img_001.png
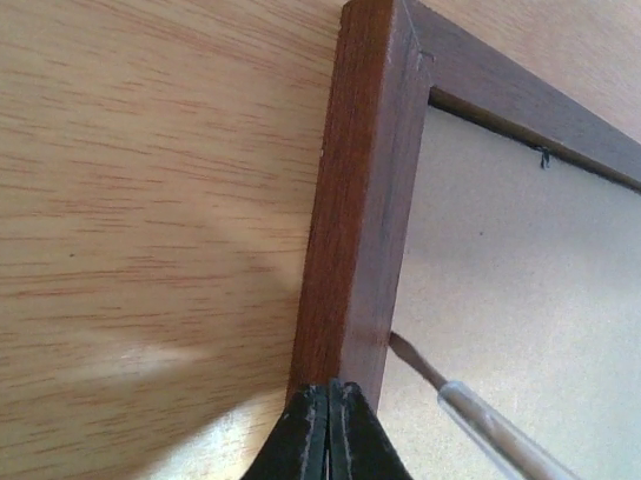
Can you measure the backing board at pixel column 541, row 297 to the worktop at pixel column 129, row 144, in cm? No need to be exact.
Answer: 14
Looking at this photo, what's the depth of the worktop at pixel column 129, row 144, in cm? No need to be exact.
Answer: 8
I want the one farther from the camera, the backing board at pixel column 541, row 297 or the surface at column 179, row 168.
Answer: backing board at pixel column 541, row 297
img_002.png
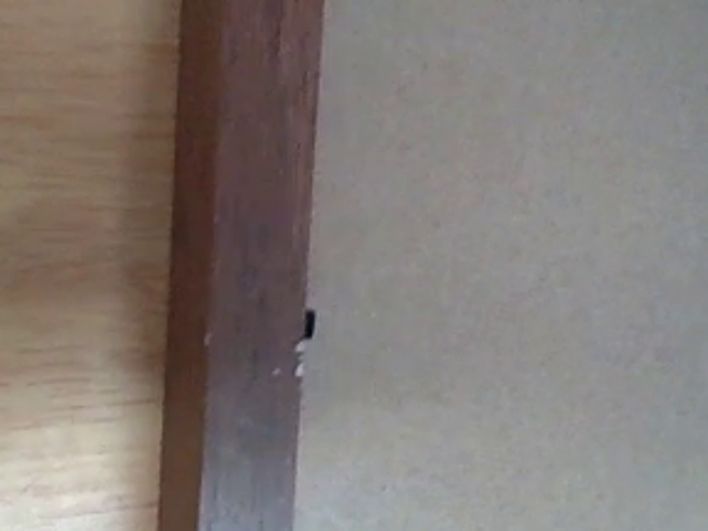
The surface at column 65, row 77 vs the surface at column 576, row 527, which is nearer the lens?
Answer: surface at column 65, row 77
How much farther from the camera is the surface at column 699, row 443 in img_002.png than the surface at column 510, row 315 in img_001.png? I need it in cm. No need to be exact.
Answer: 4
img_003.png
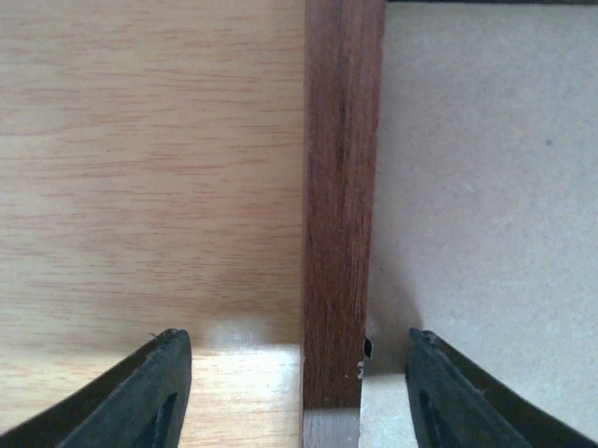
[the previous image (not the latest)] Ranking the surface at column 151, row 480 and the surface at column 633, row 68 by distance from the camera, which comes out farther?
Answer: surface at column 633, row 68
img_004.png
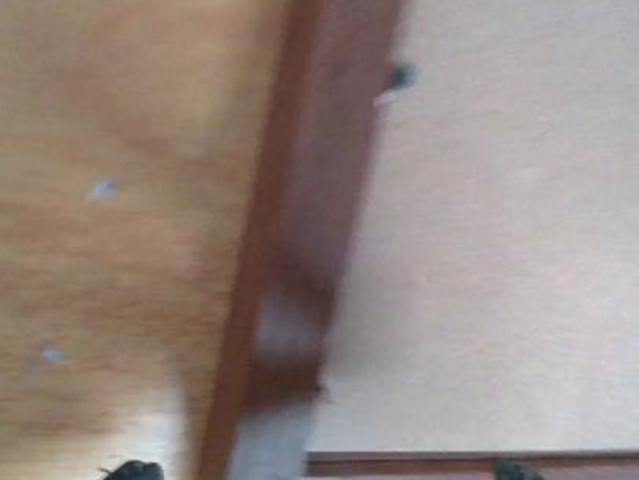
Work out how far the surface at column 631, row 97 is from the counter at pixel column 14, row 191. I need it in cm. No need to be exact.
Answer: 13
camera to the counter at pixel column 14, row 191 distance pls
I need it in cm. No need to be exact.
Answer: 10
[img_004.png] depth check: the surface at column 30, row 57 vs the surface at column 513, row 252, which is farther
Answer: surface at column 513, row 252
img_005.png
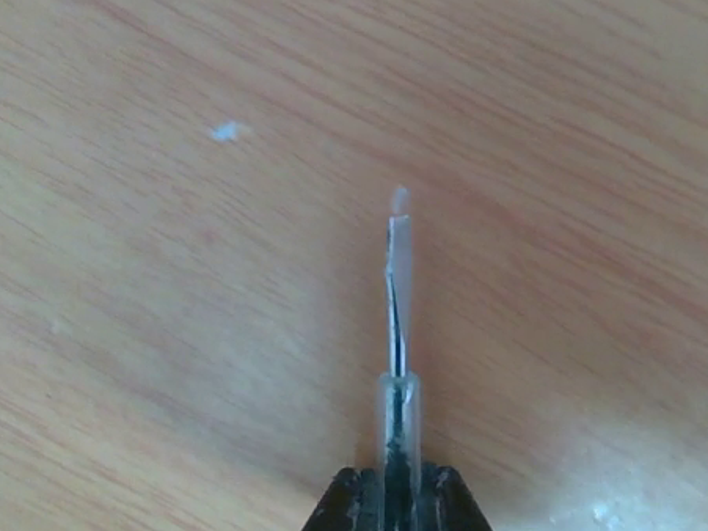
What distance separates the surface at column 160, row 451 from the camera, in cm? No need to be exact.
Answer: 10
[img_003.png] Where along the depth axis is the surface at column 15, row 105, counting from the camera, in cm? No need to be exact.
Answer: 9
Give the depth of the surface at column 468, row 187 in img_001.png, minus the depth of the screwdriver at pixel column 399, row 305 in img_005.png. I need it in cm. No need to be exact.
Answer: 3
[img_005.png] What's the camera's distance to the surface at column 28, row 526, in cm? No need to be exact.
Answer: 11
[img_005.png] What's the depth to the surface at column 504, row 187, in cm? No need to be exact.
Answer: 8
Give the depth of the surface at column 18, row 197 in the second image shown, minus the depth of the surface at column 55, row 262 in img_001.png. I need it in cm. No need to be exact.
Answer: 5
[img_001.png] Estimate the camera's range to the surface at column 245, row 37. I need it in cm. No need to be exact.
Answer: 9
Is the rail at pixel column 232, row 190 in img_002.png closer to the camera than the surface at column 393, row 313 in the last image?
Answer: nope
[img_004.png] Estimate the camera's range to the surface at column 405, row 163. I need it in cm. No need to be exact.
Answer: 12
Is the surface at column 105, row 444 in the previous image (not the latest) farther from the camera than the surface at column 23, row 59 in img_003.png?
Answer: yep
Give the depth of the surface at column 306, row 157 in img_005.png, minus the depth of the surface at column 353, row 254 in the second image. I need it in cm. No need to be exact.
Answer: -6
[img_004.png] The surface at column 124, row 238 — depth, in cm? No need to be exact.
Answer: 10
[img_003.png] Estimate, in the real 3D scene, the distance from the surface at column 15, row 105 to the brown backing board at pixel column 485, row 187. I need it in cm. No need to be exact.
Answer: 11
